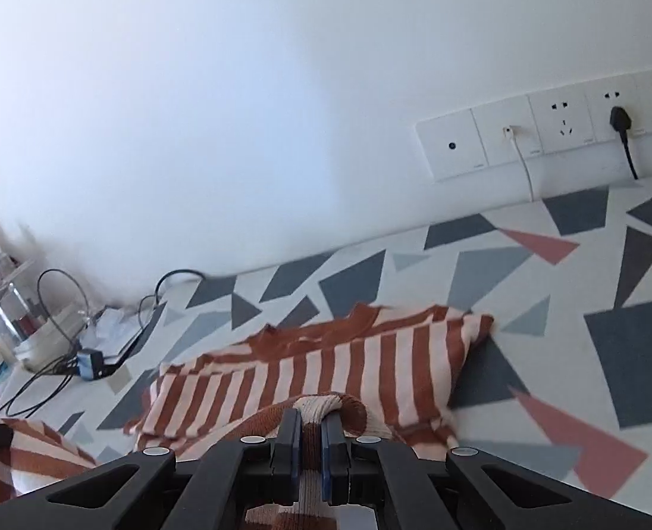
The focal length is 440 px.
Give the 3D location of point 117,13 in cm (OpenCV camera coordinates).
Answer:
(-36.2, -46.2, 63.8)

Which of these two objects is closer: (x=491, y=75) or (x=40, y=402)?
(x=491, y=75)

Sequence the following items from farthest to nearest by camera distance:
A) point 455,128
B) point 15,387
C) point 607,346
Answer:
point 15,387
point 455,128
point 607,346

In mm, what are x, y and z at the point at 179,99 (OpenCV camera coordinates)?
(-247, -289, 697)

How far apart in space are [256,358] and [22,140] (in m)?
0.798

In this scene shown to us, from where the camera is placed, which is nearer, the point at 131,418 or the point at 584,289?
the point at 584,289

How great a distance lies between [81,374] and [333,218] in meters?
0.583

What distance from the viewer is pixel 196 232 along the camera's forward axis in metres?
0.823

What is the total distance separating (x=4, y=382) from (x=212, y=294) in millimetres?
596

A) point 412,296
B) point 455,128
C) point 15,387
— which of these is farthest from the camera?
point 15,387

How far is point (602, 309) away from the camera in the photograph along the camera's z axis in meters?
0.370

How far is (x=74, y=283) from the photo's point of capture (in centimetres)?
97.3

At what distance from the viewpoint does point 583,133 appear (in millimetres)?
545

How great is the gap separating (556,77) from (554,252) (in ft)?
0.850

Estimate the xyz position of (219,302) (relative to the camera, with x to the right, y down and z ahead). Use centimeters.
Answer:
(-18.7, 6.4, 76.5)

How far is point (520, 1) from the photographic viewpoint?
491 millimetres

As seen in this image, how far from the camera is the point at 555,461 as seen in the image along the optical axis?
0.876 ft

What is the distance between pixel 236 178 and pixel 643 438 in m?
0.687

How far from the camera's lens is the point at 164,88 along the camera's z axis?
2.274 ft

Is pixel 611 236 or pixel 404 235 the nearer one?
pixel 611 236

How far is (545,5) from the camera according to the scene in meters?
0.482

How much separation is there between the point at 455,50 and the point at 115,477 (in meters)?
0.632

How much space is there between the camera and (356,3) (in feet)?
1.817
